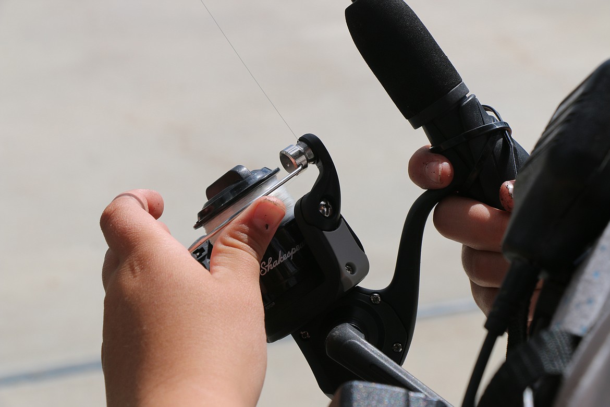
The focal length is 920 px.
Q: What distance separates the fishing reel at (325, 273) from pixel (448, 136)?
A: Approximately 7.5 cm
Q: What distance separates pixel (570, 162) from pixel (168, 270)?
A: Approximately 14.0 cm
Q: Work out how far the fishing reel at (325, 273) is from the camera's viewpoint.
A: Approximately 36.5 cm
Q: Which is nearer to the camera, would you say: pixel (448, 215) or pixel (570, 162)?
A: Pixel (570, 162)
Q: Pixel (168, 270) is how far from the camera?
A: Approximately 31.3 cm
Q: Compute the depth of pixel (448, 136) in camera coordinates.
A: Approximately 37.4 cm
